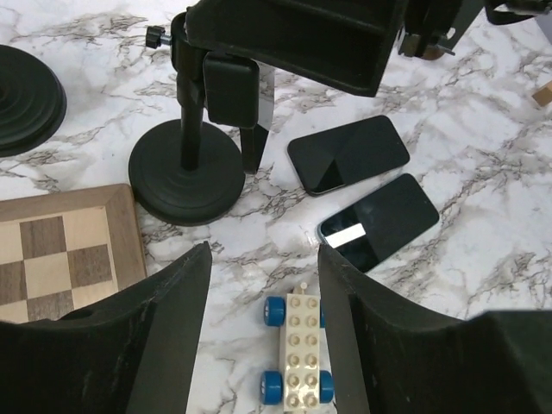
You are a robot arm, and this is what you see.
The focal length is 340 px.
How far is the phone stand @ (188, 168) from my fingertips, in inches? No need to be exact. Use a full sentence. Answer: From the end effector fingertips to the phone stand @ (188, 168) it is 8 in.
